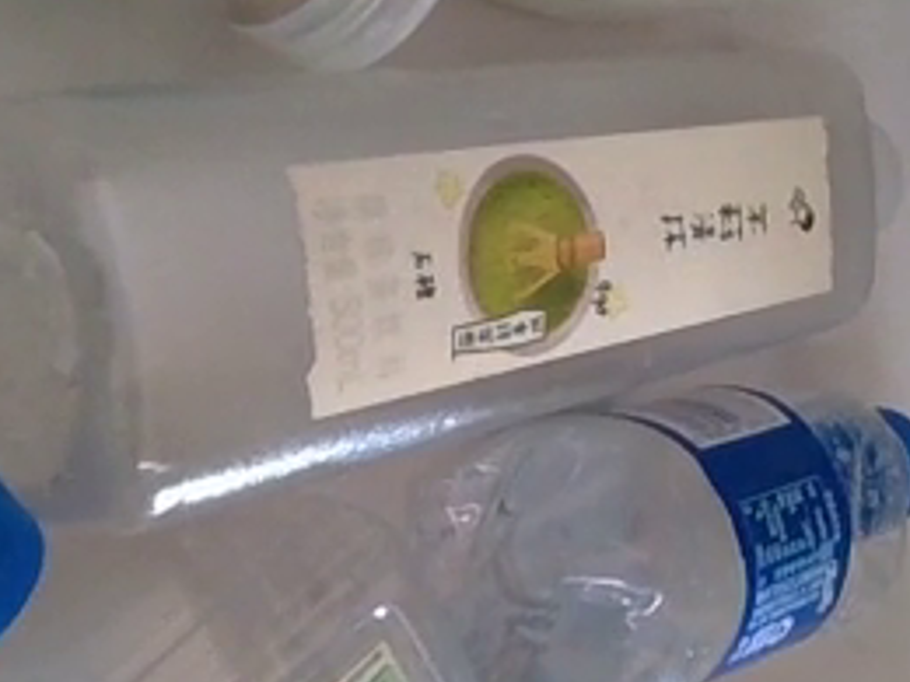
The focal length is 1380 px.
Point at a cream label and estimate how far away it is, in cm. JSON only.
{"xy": [523, 274], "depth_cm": 20.2}
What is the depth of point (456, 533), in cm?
21.2
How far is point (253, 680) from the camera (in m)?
0.175
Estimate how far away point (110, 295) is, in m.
0.161
